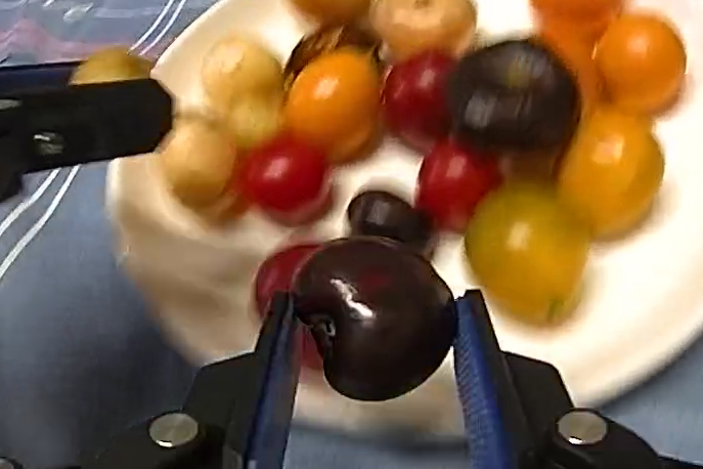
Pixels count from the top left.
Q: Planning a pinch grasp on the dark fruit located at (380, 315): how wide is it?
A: 1.0 in.
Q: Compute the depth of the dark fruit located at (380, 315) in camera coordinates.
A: 4.3 in.
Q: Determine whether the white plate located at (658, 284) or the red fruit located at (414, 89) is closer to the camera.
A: The white plate.
